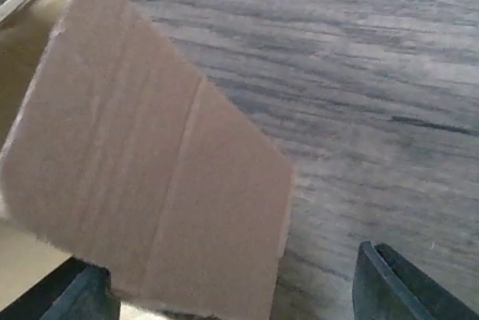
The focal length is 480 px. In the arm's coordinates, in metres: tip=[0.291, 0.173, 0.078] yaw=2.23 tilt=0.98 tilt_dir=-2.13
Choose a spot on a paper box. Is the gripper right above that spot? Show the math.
Paper box: pixel (56, 124)
Going straight down, the gripper lands at: (332, 296)
Error right in the picture ≈ -0.012 m
Error up in the picture ≈ 0.018 m
Picture right, in the arm's axes = (cos(yaw), sin(yaw)) = (cos(2.23), sin(2.23)) = (-0.612, 0.790)
Picture up, in the arm's axes = (-sin(yaw), cos(yaw)) = (-0.790, -0.612)
Move = error right × picture right + error up × picture up = -0.012 × (-0.612, 0.790) + 0.018 × (-0.790, -0.612) = (-0.007, -0.020) m
New position = tip + move = (0.291, 0.173) + (-0.007, -0.020) = (0.284, 0.153) m
Length of the move = √((-0.007)² + (-0.020)²) = 0.021 m
Lined up (within 0.02 m)? 0.021 ≥ 0.02, so no
